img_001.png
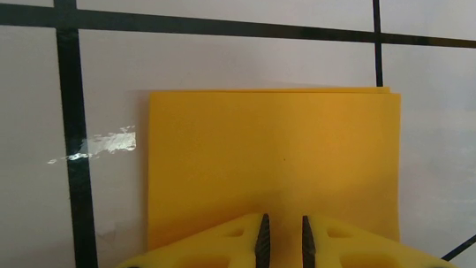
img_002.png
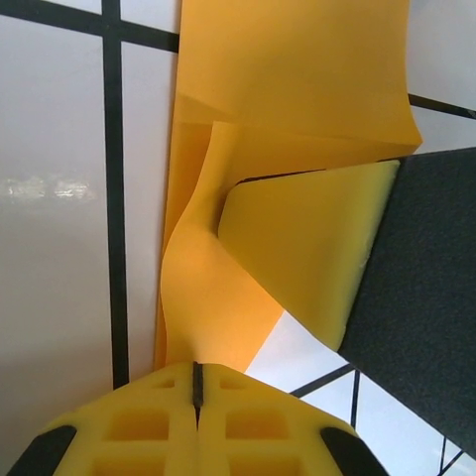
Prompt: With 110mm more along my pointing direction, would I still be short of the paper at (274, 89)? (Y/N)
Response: N

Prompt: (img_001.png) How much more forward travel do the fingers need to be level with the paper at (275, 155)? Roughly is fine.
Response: around 12mm

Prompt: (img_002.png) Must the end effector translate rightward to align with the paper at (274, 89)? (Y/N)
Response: Y

